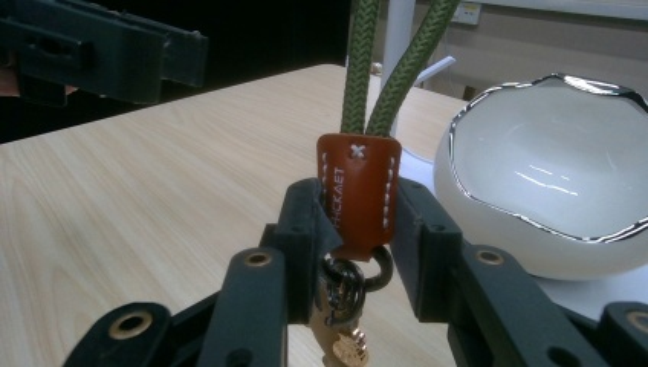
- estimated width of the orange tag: 1.8 cm
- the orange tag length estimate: 3.2 cm
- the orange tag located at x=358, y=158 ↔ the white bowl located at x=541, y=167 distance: 22.2 cm
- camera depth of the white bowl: 24.3 cm
